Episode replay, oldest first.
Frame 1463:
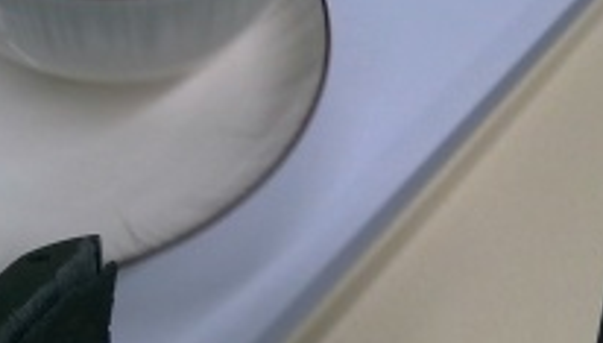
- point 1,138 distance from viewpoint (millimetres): 197
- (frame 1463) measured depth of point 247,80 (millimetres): 220
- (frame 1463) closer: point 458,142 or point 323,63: point 323,63
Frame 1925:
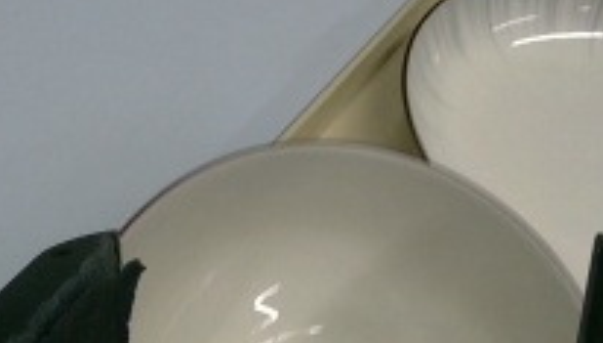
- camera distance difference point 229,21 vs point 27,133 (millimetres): 55
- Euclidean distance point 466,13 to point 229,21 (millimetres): 109
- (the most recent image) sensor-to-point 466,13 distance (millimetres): 302
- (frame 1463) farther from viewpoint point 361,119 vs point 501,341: point 361,119
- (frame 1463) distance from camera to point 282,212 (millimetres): 212
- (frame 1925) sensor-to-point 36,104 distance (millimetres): 253
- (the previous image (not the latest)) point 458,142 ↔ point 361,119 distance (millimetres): 37
